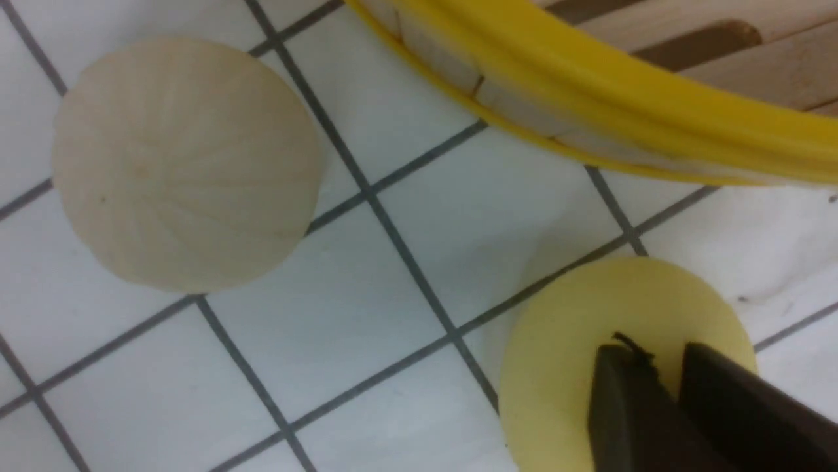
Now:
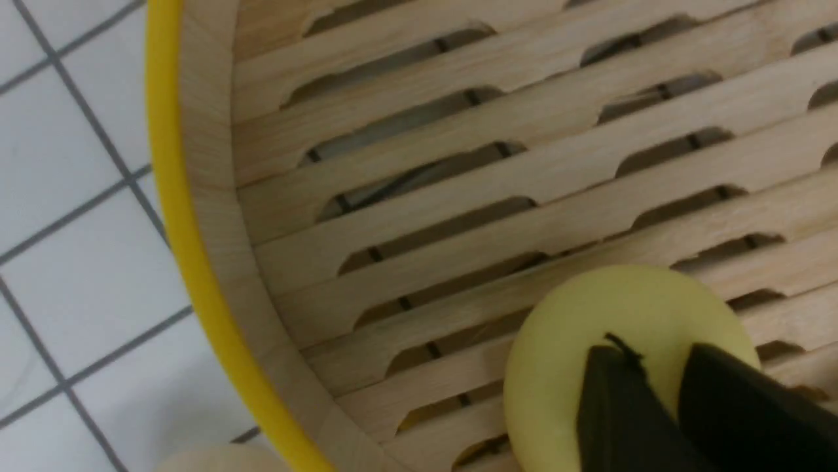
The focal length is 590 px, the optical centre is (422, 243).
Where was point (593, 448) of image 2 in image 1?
on the gripper
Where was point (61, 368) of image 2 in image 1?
out of view
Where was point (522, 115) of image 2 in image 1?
out of view
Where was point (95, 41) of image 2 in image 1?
out of view
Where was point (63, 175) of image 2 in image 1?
out of view
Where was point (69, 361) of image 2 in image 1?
out of view
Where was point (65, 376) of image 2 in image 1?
out of view
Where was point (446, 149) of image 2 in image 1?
out of view
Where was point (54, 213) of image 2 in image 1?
out of view
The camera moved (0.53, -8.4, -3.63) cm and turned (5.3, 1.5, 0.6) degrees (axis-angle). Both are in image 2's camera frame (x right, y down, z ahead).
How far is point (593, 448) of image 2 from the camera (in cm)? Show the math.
In image 1: it moves with the camera, so can't triangulate
Depth by eye ≈ 10.3 cm
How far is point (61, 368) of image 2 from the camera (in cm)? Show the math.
In image 1: out of view, so can't triangulate
Depth by eye ≈ 17.4 cm
